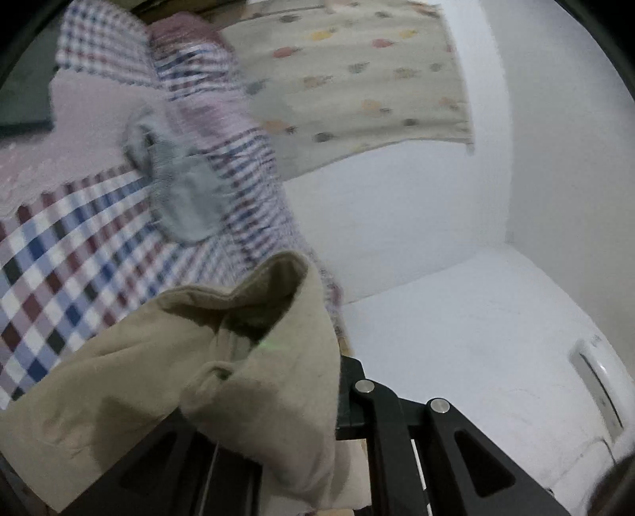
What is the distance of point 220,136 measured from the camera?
2.388ft

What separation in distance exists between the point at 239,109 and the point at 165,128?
401 millimetres

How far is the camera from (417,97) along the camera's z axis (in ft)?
3.83

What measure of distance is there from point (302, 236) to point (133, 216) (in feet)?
4.03

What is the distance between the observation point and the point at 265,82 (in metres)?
1.02

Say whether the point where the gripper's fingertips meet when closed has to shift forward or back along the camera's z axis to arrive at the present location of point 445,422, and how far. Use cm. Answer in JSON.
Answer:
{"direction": "back", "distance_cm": 6.8}

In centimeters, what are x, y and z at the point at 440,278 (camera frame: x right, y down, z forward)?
(107.8, 3.6, 186.8)

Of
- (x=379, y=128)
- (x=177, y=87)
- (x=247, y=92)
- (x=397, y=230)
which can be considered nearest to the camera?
(x=177, y=87)

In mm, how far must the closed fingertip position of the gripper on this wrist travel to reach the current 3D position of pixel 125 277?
360

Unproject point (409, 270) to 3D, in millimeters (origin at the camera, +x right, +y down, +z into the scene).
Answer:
(784, -33, 1877)

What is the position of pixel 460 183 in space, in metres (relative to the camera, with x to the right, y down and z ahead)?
(1.129, -0.688, 1.527)

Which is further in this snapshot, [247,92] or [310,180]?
[310,180]

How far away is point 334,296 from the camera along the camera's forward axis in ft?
5.21

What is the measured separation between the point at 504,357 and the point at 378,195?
1.37 metres

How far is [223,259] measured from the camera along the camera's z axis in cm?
82.9

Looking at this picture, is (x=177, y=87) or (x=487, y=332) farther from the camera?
(x=487, y=332)

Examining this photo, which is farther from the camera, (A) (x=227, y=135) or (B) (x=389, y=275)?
(B) (x=389, y=275)

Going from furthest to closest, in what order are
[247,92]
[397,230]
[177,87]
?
[397,230] > [247,92] > [177,87]

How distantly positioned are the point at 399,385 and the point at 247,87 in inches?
75.40

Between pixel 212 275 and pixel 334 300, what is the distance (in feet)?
3.10

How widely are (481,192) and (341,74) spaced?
1419 millimetres

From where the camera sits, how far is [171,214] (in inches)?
19.14

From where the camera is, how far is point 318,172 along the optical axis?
1.36 metres

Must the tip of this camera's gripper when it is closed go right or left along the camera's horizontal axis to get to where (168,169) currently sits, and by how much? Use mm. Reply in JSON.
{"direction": "left", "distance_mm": 327}

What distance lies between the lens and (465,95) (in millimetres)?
1136

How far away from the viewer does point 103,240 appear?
271 millimetres

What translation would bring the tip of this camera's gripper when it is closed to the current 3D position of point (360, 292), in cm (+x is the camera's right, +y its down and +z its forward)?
(37.4, 10.9, 178.0)
